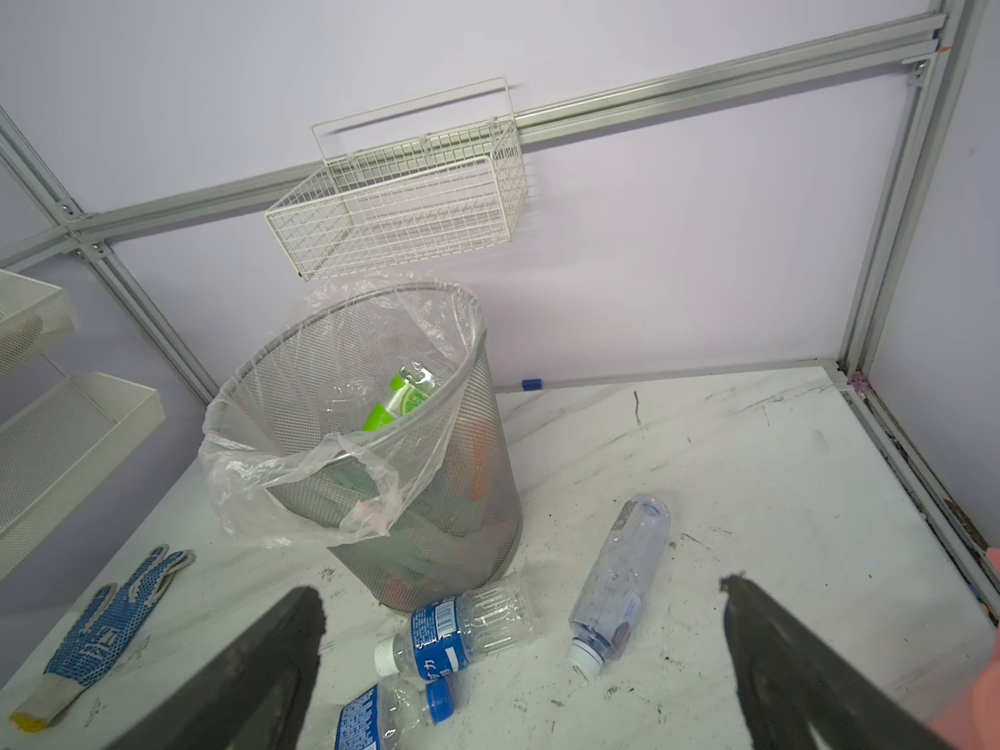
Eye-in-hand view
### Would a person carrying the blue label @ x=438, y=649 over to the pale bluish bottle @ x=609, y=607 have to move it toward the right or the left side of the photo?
right

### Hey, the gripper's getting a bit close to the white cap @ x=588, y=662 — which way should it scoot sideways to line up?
right

